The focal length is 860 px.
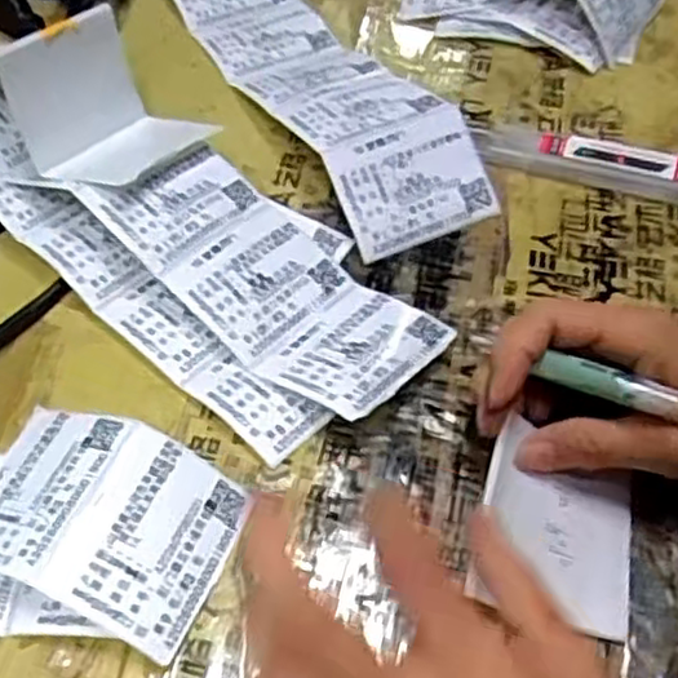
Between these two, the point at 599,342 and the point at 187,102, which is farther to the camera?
the point at 187,102

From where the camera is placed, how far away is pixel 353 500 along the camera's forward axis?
1.210 ft

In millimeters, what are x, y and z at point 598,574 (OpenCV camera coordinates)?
(102, 94, 352)

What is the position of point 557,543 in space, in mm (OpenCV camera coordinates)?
(87, 83, 357)

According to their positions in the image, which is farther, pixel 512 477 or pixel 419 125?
pixel 419 125

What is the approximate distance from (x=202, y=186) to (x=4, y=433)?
0.160 metres

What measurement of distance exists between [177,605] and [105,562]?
0.033m

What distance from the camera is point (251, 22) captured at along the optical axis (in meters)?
0.590

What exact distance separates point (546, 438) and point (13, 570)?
0.716 ft

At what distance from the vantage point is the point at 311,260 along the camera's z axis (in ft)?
1.465

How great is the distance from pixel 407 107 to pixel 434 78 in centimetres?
8.4

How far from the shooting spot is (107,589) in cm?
31.7

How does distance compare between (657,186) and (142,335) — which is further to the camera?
(657,186)

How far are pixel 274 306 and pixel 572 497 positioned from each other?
16.2cm

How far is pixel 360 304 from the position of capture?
0.439m

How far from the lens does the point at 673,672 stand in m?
0.332

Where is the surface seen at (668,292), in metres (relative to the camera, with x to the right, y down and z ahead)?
(0.162, -0.022, 0.453)

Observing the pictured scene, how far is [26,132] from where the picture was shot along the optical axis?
1.442ft

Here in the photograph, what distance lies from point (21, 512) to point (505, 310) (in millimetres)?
250

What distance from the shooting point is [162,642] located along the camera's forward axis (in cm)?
31.8

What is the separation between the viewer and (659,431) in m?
0.344

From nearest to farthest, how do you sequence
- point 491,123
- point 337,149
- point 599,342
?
1. point 599,342
2. point 337,149
3. point 491,123

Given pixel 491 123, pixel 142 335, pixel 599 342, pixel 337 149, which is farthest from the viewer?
pixel 491 123
